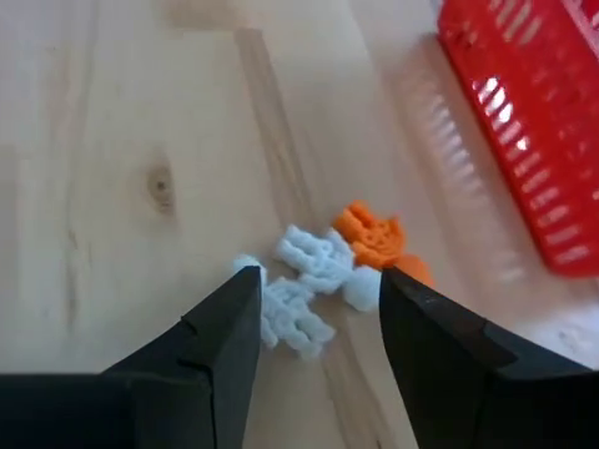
[request] Depth reading at the red basket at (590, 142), in mm?
[reply] Approximately 119 mm.
[request] Estimate the left/right move needed to align the gripper with the red basket. Measure in mm.
[reply] 78 mm right or so.
[request] In the end effector frame, what up/down move lines me up with the red basket, in mm?
[reply] You need 36 mm up.
